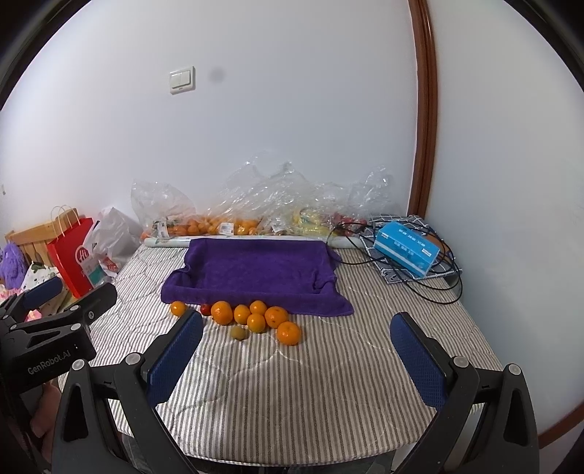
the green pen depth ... can't see any green pen
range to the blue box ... 48.3 cm
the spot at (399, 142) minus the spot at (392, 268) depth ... 13.4 cm
